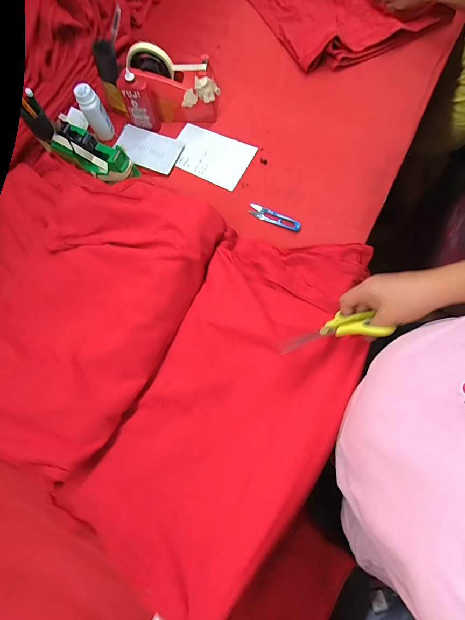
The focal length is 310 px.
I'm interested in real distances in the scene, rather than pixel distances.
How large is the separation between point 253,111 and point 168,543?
0.779m

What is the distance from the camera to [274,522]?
0.371 meters

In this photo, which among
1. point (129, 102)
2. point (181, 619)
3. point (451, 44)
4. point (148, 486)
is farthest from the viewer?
point (451, 44)

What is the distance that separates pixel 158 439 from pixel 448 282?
45.2 cm

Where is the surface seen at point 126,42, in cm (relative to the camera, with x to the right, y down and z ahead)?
(-23.5, -59.3, 68.9)

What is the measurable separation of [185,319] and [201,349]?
0.054m

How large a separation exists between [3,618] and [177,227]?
625mm

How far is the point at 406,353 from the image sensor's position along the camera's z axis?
0.336 metres

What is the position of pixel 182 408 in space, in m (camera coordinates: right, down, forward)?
(-0.077, 0.153, 0.481)

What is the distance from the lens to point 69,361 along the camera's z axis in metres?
0.467

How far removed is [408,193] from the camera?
1434 millimetres

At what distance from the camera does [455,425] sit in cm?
22.2

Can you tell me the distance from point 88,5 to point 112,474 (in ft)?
2.861

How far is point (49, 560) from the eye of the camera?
1.517 feet

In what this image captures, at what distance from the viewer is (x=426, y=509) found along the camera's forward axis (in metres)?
0.217

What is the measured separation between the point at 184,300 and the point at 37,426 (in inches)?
10.78

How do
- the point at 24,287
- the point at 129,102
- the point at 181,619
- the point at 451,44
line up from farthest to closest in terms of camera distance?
1. the point at 451,44
2. the point at 129,102
3. the point at 24,287
4. the point at 181,619

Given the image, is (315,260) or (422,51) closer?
(315,260)

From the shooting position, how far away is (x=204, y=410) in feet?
1.555

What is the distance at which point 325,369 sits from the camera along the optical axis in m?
0.465

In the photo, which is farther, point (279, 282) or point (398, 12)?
point (398, 12)

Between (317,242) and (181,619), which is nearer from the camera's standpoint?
(181,619)

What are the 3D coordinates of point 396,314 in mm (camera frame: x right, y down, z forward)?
(224, 6, 424)
